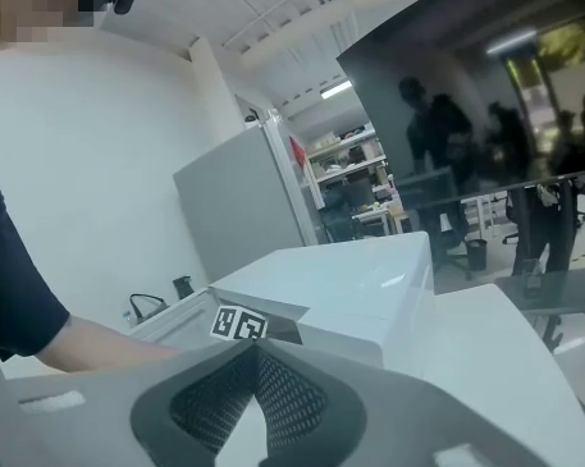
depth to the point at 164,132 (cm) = 94
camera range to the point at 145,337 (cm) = 28
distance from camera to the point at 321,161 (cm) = 336
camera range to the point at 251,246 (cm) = 79
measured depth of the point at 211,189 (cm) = 78
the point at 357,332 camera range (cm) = 16
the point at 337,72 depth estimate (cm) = 262
